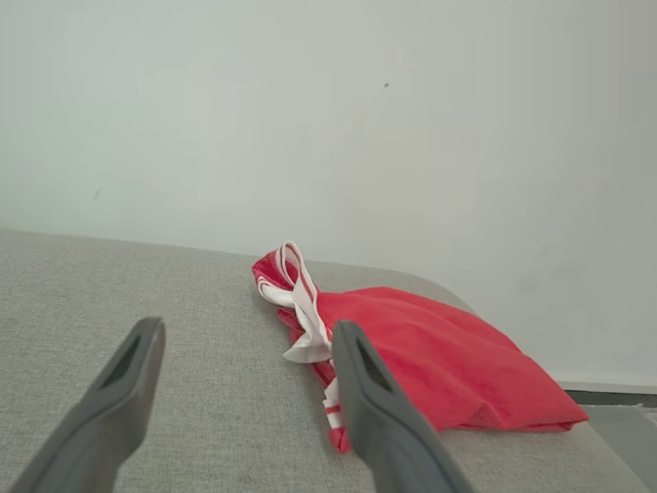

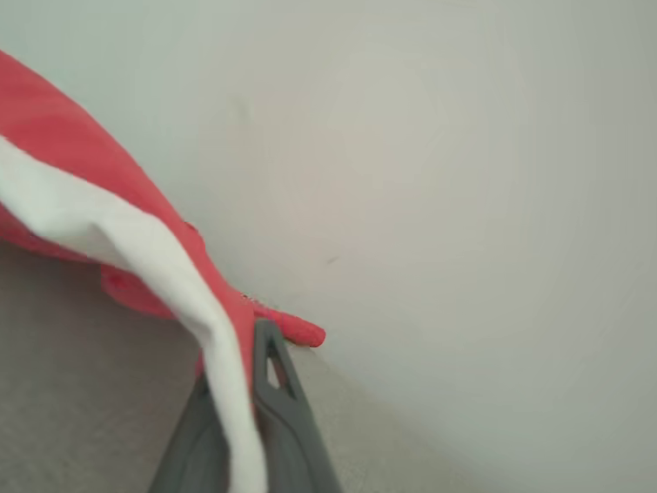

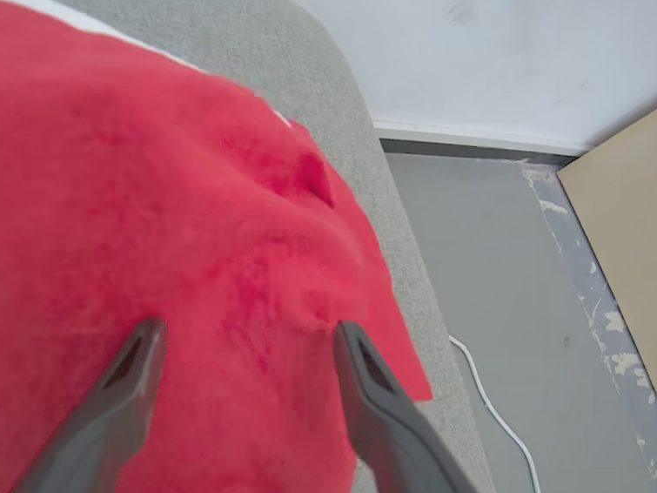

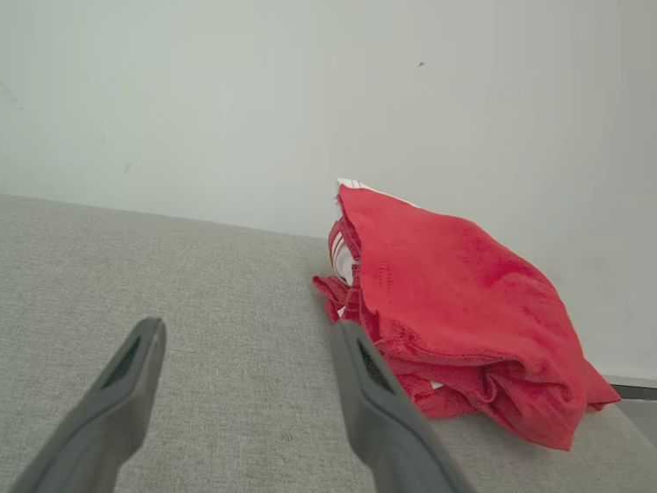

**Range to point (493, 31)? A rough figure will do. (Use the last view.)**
67 cm

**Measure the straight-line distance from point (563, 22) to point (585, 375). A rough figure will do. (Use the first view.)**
71 cm

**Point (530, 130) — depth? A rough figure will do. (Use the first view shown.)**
75 cm

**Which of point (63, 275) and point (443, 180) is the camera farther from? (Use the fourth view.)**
Point (443, 180)

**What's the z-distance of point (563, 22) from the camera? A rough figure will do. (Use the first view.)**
71 cm

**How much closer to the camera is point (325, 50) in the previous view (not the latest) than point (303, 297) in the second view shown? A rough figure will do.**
17 cm

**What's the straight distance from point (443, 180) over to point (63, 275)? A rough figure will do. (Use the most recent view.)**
59 cm

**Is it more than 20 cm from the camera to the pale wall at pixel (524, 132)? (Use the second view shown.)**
Yes

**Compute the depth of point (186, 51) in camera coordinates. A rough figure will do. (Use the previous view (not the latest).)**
25 cm

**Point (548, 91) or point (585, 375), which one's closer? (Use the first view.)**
Point (548, 91)

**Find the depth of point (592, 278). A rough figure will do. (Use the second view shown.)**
38 cm

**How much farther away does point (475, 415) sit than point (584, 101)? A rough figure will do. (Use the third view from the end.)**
8 cm

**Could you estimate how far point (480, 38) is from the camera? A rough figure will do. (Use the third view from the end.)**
38 cm

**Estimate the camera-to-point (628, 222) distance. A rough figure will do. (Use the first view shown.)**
87 cm

